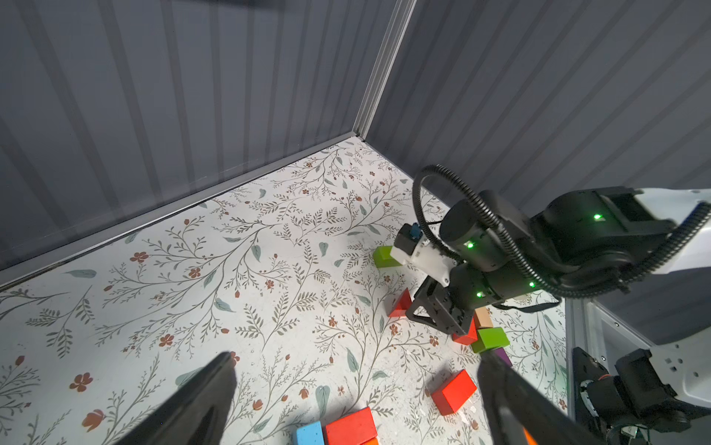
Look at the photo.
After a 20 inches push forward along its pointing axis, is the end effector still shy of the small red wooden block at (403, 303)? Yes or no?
No.
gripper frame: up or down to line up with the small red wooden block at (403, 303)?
It's down in the gripper's frame.
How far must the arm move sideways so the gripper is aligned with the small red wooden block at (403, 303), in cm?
About 8.2 centimeters right.
